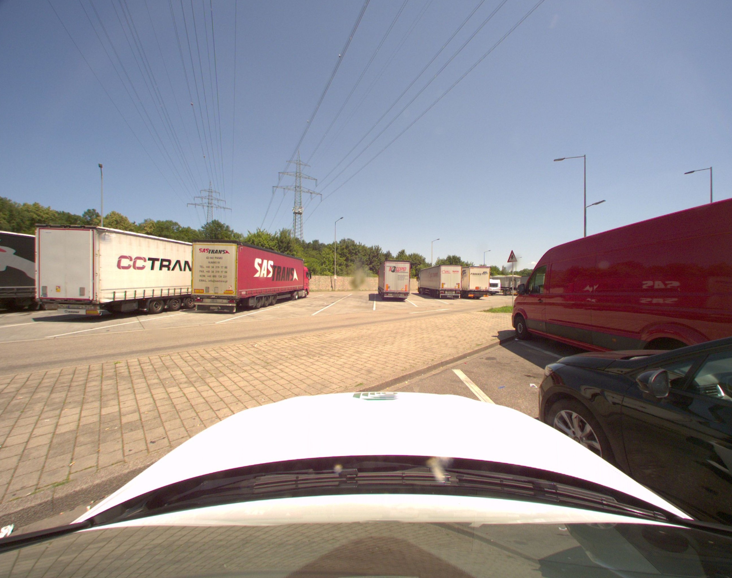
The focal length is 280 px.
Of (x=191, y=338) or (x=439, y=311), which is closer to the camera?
(x=191, y=338)

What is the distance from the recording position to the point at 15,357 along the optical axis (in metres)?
6.27

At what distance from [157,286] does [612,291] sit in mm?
18324

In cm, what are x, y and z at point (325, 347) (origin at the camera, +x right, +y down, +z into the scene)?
(-93, 135, 651)

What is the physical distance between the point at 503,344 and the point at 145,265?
53.8 ft

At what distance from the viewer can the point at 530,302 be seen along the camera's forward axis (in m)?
7.41

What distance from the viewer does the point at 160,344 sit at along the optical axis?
24.4ft

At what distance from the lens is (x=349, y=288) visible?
51335mm

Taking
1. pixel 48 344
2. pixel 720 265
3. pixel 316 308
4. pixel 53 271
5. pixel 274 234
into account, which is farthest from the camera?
pixel 274 234

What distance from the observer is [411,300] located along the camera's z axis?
30.1 m

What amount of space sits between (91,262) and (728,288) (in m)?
17.3

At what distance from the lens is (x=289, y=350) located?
619 cm

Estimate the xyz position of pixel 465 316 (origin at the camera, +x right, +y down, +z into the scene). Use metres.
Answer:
(4.72, 1.28, 12.87)

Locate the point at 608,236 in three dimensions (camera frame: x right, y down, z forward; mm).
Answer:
(4303, -915, 4781)

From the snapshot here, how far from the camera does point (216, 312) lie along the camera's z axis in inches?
642

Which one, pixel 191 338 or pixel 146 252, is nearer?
pixel 191 338

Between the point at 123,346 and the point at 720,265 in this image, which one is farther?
the point at 123,346

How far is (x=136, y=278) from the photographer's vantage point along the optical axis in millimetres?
13522

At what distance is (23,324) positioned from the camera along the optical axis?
11.4m

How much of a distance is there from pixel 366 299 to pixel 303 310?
12072 millimetres

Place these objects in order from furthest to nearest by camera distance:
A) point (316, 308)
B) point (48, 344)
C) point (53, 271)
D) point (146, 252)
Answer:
point (316, 308) > point (146, 252) > point (53, 271) > point (48, 344)

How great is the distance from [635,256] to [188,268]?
17694 millimetres

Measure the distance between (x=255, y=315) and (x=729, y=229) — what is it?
15.8 meters
